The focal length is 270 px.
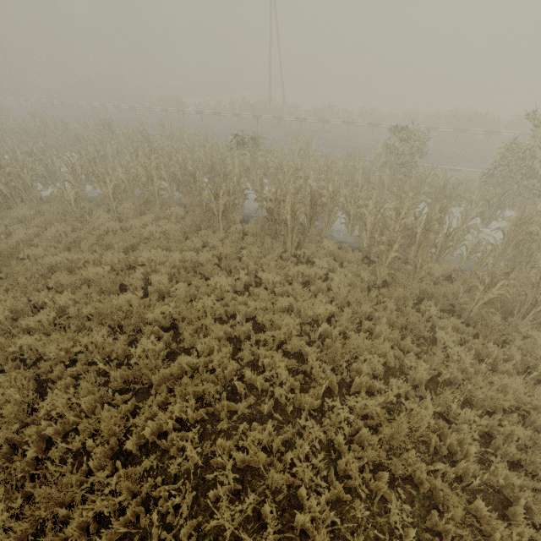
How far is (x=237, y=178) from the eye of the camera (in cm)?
1032

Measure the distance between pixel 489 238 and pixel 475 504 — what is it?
360 inches

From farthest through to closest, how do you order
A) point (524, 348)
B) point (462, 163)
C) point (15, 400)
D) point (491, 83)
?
point (491, 83), point (462, 163), point (524, 348), point (15, 400)

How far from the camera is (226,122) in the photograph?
2614 cm

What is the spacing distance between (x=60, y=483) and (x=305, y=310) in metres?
4.74

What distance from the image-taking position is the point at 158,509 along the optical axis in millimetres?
3586

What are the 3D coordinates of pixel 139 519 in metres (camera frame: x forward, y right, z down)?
(3.59, -1.73, 3.30)

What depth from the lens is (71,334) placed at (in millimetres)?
5445

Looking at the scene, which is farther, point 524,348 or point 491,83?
point 491,83

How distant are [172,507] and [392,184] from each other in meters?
11.7

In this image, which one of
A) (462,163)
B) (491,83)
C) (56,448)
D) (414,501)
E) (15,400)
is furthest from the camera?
(491,83)

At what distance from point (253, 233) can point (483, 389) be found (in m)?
7.14

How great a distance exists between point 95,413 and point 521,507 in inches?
244

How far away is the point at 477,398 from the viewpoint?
4.64 metres

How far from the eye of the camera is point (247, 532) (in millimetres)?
3500

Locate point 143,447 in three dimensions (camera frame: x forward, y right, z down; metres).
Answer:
(4.25, -2.00, 2.78)

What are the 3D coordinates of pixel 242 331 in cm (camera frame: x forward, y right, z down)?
(581, -61, 132)

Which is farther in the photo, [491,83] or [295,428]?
[491,83]

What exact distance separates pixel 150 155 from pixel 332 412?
13.0 meters

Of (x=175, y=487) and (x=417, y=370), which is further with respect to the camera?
(x=417, y=370)
